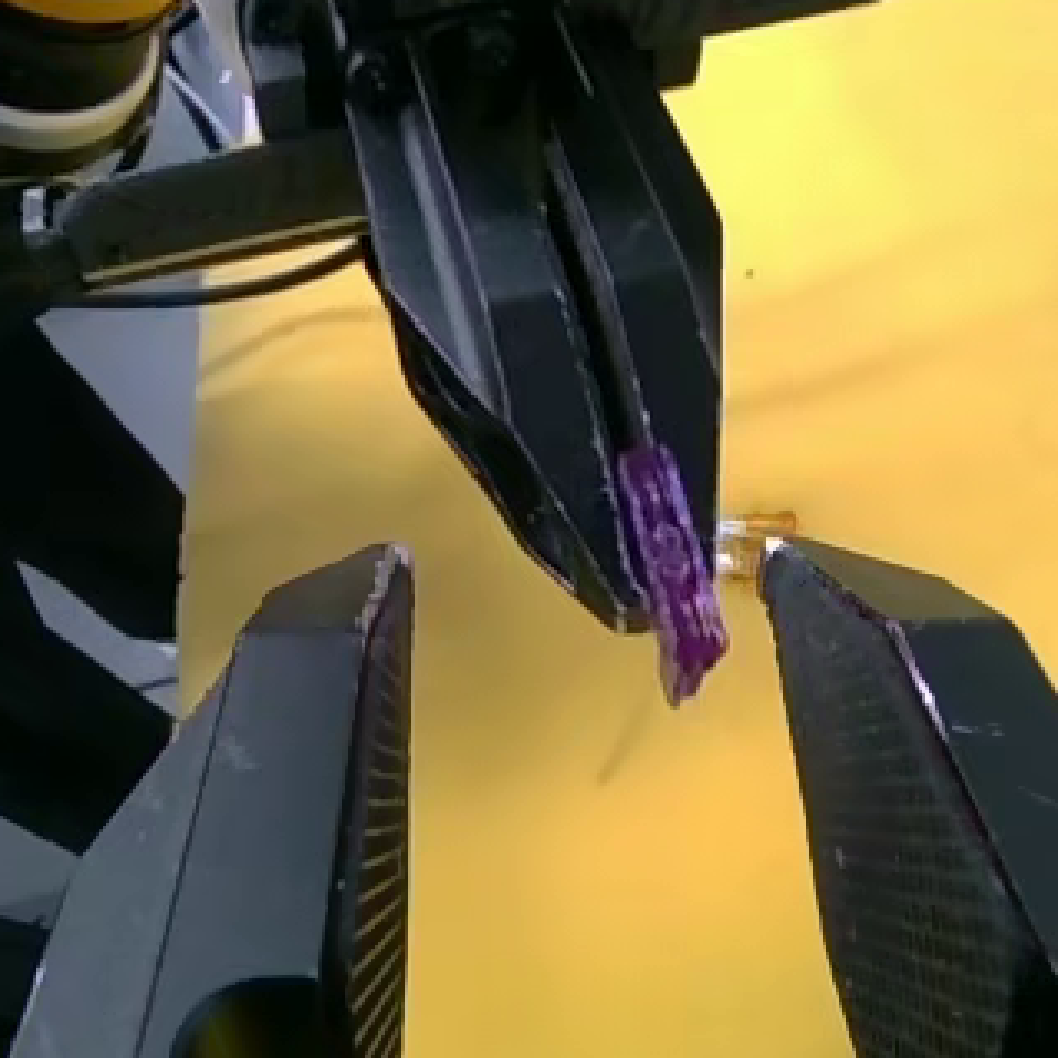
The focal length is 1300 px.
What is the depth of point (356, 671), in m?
0.07
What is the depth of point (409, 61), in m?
0.14
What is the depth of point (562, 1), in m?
0.15
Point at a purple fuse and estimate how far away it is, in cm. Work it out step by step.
Location: (671, 572)
Endpoints: (640, 437), (703, 677)
Size in pixels = √((703 − 640)² + (677 − 437)²) = 248 px
True size ≈ 2.1 cm
Depth = focal length × true size ÷ size in pixels = 1300 × 2.1 ÷ 248 = 11.0 cm
